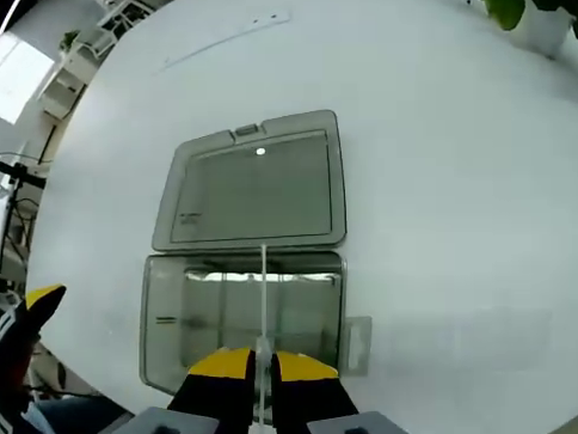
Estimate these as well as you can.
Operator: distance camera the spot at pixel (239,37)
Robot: Its depth is about 338 millimeters.
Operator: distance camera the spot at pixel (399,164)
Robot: Its depth is about 197 millimeters.
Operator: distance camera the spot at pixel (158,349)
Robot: Its depth is about 176 millimeters.
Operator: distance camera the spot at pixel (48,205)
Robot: Its depth is about 425 millimeters.
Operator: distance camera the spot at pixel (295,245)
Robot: Its depth is about 159 millimeters.
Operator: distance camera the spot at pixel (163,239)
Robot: Its depth is about 203 millimeters.
